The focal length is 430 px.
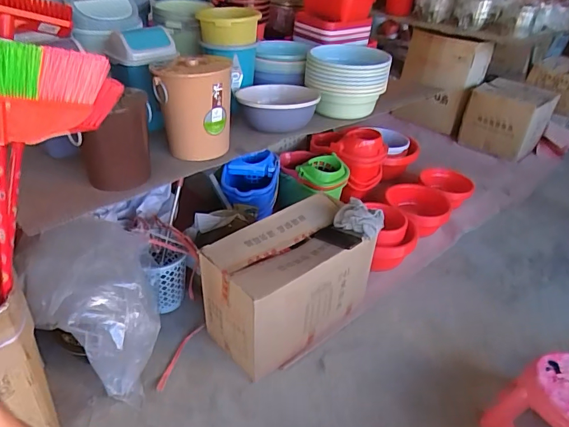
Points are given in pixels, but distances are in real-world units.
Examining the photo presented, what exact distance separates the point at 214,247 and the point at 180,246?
0.26m

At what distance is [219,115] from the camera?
1.24 m

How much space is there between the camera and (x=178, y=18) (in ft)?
5.14

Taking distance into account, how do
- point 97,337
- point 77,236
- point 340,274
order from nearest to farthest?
point 97,337
point 77,236
point 340,274

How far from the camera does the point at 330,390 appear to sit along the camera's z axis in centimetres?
144.0

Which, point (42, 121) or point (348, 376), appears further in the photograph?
point (348, 376)

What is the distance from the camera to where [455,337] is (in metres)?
1.67

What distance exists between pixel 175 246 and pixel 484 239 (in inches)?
62.87

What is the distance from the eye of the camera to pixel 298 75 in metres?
1.77

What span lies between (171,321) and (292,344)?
49.4 centimetres

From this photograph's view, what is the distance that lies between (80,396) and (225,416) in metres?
0.47

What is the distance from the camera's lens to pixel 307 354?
153.1cm

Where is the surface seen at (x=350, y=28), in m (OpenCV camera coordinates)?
(0.301, -0.850, 1.982)

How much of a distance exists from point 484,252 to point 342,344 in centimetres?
103.2

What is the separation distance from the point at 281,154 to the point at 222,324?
106.7 centimetres

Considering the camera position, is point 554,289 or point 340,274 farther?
point 554,289

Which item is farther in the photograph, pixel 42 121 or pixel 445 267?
pixel 445 267

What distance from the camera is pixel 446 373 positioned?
152.7 cm

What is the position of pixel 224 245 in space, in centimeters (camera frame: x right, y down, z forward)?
(-20.1, 10.7, 139.9)

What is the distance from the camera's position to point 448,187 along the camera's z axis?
246.0 centimetres

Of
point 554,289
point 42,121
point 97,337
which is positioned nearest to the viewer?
point 42,121

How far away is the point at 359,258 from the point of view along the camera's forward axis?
152.3 centimetres

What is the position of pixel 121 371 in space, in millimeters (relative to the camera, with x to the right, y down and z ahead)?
(-527, 510, 1342)
